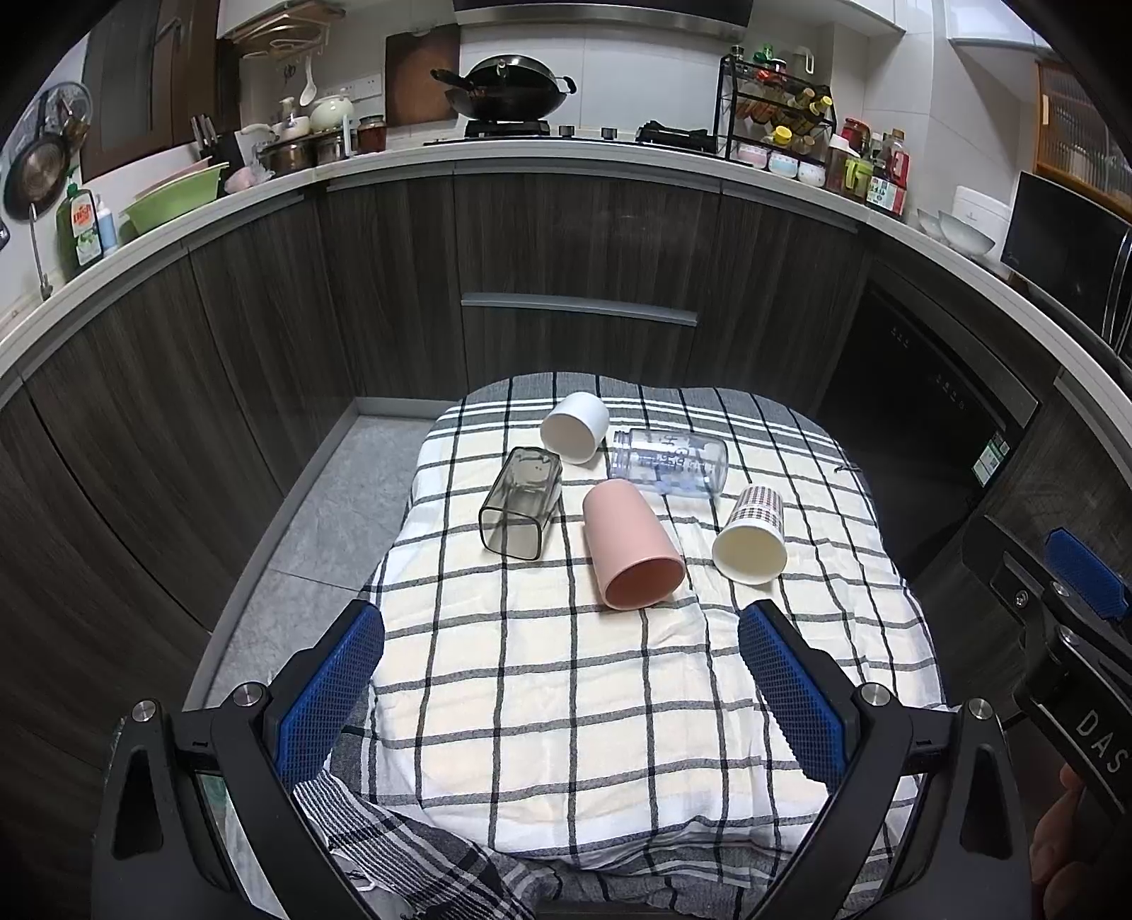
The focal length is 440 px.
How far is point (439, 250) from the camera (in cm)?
92.0
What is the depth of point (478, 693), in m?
0.312
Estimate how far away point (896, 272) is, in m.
0.653
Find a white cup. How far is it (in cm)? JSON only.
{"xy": [748, 550], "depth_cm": 37.8}
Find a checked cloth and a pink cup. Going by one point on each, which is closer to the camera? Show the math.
Checked cloth: at (536, 742), depth ~ 28.6 cm
Pink cup: at (634, 550), depth ~ 33.9 cm
Depths: 28.6 < 33.9
Answer: checked cloth
